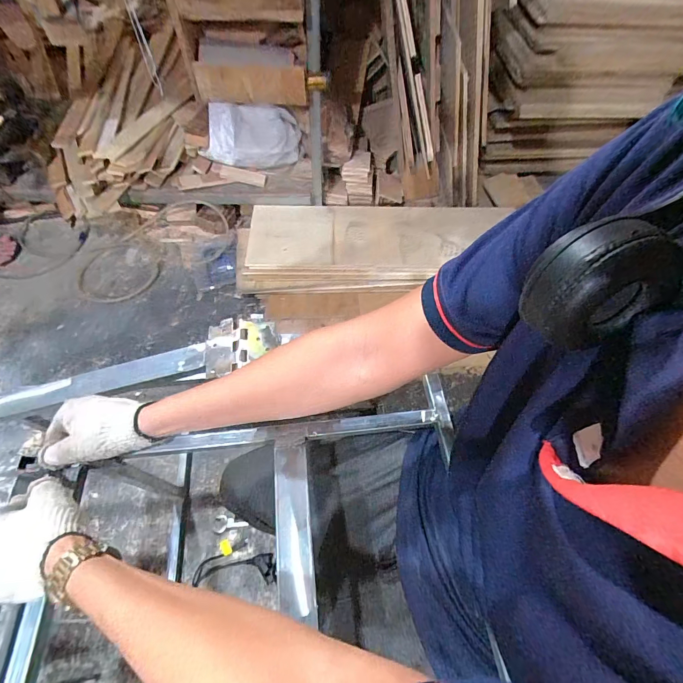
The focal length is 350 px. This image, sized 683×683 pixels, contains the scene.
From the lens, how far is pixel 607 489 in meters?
0.167

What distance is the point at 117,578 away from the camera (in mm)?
282

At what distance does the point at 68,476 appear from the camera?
394 millimetres

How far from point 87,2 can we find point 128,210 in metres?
1.216

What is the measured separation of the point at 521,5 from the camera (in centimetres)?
80.2

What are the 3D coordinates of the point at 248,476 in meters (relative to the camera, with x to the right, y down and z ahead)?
(-0.156, 0.227, 0.588)

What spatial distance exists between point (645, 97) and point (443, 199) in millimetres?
546

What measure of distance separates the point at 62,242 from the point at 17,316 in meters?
0.256

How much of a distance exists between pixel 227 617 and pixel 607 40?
4.038 feet

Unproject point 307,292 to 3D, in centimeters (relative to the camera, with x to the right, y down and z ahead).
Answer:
(-9.2, -13.3, 95.4)

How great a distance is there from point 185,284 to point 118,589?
85.4 cm

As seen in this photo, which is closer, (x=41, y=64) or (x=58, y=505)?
(x=58, y=505)

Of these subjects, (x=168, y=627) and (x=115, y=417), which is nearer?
(x=168, y=627)

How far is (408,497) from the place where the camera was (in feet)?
1.542

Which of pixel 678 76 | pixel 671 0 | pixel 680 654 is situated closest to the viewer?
pixel 680 654

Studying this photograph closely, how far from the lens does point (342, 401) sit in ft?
1.223

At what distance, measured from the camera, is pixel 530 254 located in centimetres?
25.1

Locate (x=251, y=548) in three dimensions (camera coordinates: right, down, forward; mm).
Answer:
(-173, 399, 676)

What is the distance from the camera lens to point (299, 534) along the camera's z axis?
376 mm

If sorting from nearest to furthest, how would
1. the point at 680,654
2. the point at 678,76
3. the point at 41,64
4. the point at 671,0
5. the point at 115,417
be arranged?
the point at 680,654 → the point at 115,417 → the point at 671,0 → the point at 678,76 → the point at 41,64

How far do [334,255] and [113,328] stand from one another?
2.000 ft

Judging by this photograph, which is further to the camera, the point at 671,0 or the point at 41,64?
the point at 41,64

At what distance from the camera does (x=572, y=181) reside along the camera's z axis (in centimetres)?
24.0
